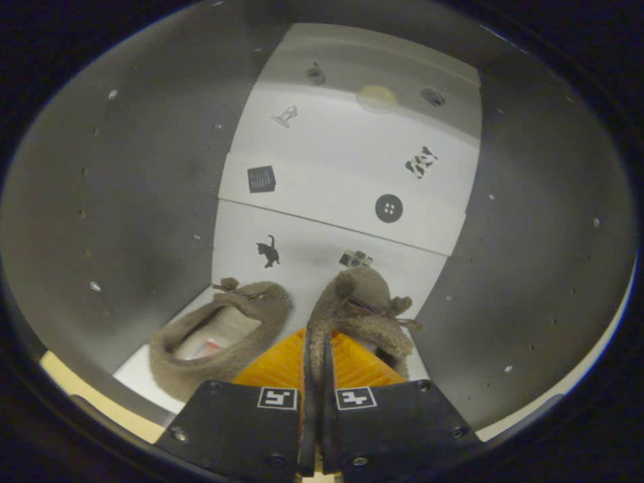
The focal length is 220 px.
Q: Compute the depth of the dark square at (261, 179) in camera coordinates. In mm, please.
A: 262 mm.
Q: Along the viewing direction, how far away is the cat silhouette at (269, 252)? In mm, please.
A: The camera is 292 mm from the cat silhouette at (269, 252).
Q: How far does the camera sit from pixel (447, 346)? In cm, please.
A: About 20.8 cm from the camera.
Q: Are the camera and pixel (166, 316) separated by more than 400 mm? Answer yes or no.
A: No
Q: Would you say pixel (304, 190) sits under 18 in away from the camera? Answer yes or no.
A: Yes
